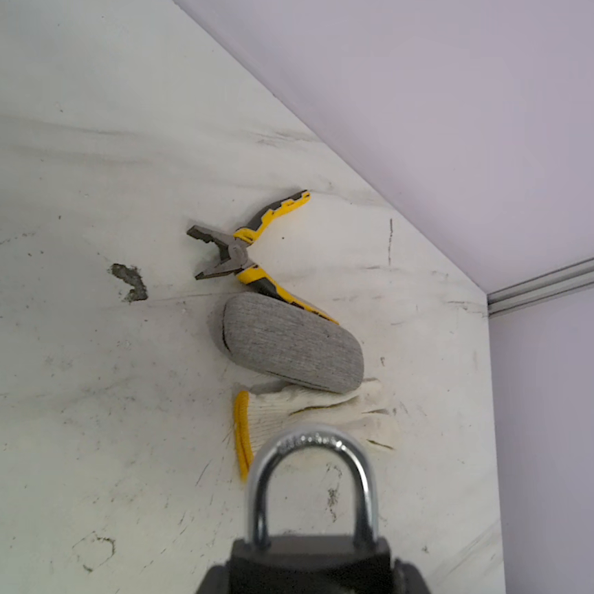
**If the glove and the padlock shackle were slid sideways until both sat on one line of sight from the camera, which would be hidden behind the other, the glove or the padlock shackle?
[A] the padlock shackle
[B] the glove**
[B]

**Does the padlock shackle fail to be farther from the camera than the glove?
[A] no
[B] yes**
[B]

